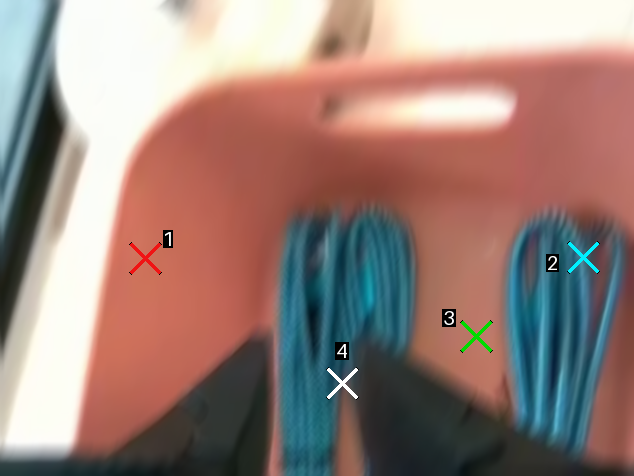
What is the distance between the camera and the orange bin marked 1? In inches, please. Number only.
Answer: 5.9
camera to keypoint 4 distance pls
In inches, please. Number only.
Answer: 7.1
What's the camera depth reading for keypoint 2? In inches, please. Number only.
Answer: 6.2
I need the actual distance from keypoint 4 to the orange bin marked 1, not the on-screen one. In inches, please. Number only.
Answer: 3.1
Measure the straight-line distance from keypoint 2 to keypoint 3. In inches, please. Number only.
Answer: 1.5
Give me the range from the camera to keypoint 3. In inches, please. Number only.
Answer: 6.7
